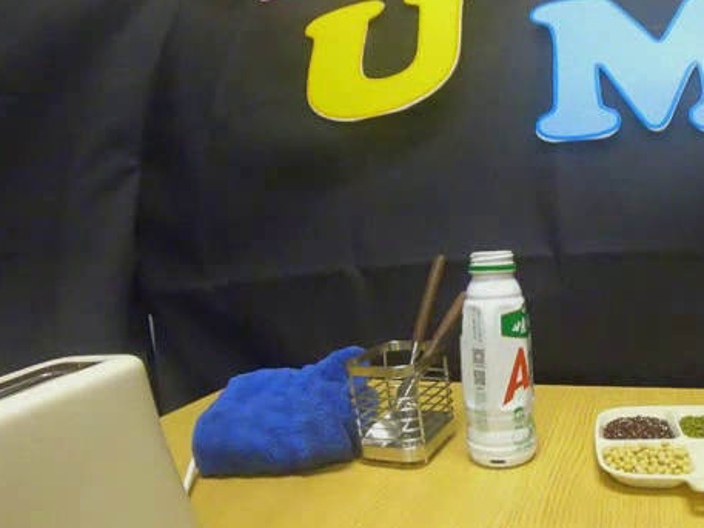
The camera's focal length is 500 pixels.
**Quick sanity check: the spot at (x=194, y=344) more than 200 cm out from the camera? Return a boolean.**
False

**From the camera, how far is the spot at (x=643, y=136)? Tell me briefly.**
Looks like 54 cm.

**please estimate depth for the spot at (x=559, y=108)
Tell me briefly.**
Roughly 60 cm.

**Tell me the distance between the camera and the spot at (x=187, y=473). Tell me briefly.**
About 46 cm from the camera.

